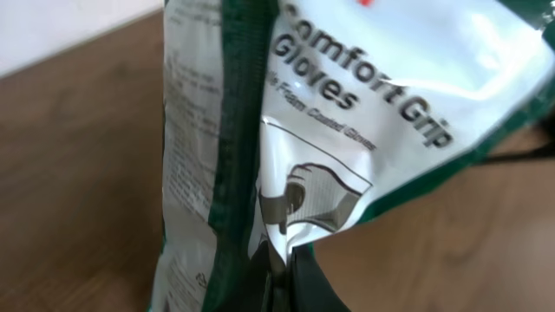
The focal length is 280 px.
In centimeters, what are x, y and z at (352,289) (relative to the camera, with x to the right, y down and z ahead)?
(7.2, 13.1, 27.7)

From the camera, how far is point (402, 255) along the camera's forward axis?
308mm

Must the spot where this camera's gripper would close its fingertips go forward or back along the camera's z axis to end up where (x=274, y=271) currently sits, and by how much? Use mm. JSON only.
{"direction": "back", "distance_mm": 20}

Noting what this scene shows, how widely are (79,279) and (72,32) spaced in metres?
0.315

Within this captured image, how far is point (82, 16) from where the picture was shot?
0.368 metres

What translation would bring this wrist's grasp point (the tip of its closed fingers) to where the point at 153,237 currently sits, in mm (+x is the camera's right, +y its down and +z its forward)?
(-118, 43, 170)

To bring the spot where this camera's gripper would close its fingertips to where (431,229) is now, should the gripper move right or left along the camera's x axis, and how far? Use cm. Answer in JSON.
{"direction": "right", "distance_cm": 18.1}

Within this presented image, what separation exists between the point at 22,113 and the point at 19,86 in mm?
43

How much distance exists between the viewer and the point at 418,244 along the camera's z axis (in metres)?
0.318

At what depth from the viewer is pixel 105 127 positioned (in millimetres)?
317

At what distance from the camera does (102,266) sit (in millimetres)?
244

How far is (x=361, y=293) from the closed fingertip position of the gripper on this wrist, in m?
0.223

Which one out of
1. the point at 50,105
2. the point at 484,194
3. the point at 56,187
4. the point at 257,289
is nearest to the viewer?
the point at 257,289

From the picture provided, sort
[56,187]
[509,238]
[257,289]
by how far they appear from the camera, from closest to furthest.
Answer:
[257,289] < [56,187] < [509,238]

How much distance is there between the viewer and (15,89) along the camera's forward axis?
12.62 inches

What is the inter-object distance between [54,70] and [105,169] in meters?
0.164

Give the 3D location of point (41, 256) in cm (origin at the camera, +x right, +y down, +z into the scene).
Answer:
(-20.4, 8.6, 23.9)

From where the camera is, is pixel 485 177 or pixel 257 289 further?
pixel 485 177

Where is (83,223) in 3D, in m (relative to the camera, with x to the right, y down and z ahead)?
(-0.182, 0.062, 0.260)

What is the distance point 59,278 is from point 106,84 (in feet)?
0.746

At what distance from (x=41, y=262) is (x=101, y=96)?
0.192 m

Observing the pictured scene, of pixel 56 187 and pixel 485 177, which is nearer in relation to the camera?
pixel 56 187

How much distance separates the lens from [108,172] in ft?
0.953

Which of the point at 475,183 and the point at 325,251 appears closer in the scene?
the point at 325,251

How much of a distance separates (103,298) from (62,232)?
0.073 meters

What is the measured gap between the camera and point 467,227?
34.4 cm

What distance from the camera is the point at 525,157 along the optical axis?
0.260 metres
